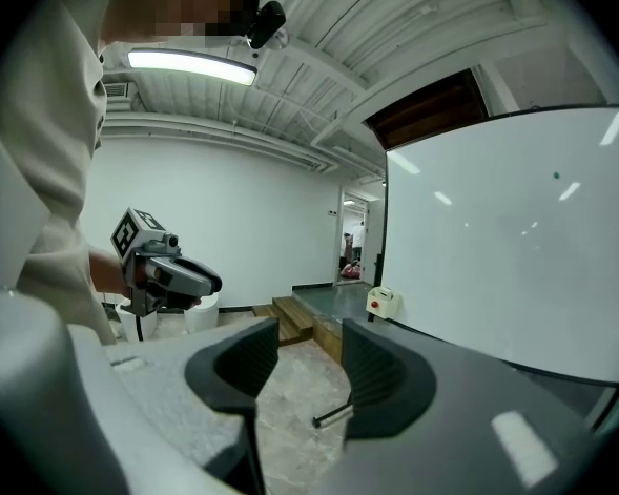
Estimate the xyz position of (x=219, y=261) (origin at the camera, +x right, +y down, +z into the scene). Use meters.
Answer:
(-1.319, 0.206, 2.145)

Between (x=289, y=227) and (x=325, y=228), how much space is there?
2.453 feet

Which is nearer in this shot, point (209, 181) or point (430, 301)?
point (430, 301)

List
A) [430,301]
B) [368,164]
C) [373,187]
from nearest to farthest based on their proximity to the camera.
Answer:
[430,301] → [368,164] → [373,187]

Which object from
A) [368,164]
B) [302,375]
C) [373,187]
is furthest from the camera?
[373,187]

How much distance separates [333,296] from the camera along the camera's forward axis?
8.583 feet

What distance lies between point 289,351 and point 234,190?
2.270 metres

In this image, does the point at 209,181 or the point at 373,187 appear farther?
the point at 373,187

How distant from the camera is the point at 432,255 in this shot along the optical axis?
558mm

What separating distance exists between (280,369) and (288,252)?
69.35 inches

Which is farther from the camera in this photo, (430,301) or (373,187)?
(373,187)

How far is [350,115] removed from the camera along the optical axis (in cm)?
145.9

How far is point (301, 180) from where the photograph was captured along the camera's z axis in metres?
2.724

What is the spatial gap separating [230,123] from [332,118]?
1.552 meters

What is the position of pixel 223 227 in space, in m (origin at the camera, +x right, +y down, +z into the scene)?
(-1.257, -0.285, 2.145)

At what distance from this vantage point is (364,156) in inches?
99.67

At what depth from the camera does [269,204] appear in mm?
2470

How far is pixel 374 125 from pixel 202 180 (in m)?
2.463

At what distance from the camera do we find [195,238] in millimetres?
1965

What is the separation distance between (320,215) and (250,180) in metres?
1.387

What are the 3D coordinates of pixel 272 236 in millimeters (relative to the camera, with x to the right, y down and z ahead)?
(-595, -168, 2529)

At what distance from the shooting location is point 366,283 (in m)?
3.554

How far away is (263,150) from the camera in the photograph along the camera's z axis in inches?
86.18
